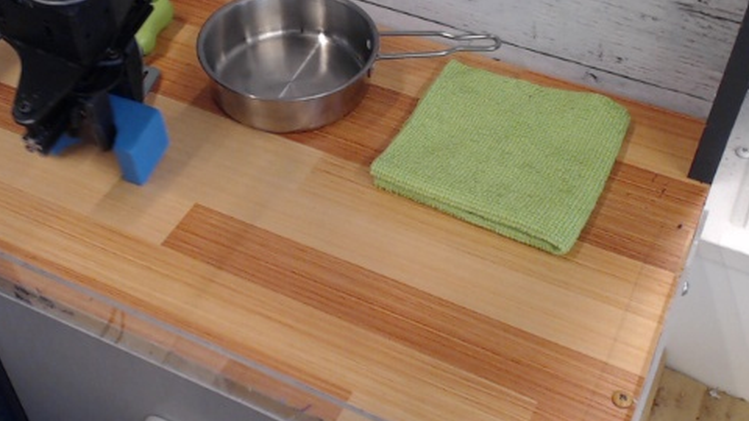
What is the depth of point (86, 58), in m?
0.425
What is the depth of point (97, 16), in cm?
42.1
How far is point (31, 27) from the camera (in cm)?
41.8
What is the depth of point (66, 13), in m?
0.400
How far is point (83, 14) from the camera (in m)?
0.408
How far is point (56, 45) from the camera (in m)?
0.422
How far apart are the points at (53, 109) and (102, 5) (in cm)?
5.4
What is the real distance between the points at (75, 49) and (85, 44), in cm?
0.5
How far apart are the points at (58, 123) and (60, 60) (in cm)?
2.9
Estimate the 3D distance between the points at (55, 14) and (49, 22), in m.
0.008
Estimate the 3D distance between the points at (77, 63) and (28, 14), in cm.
3.0
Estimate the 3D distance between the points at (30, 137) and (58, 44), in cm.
4.4
